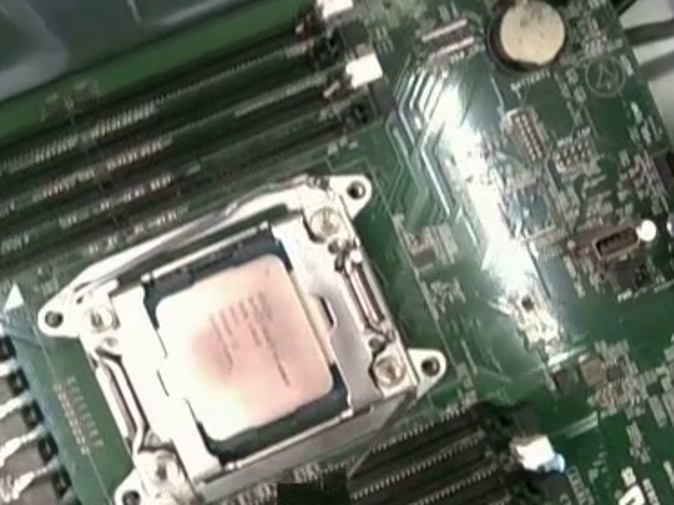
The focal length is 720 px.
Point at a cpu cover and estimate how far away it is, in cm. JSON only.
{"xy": [116, 277], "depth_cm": 20.3}
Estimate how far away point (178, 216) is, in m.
0.207
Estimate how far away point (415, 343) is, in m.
0.211
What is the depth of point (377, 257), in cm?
21.1
